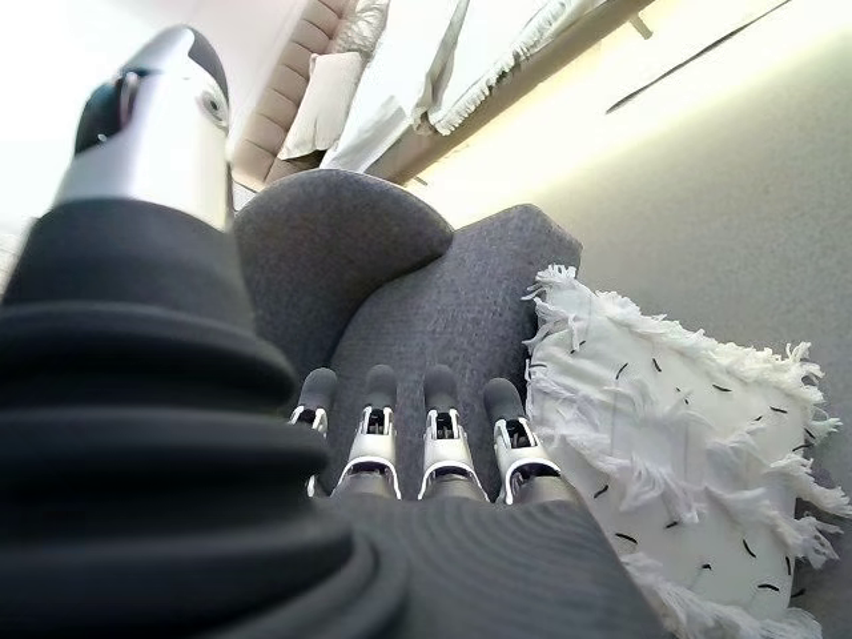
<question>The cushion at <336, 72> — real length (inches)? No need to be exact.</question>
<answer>21</answer>
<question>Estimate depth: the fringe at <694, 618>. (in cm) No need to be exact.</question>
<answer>42</answer>
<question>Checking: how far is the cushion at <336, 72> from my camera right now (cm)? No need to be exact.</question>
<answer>219</answer>
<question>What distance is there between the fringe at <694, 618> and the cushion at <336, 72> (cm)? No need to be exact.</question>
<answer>238</answer>
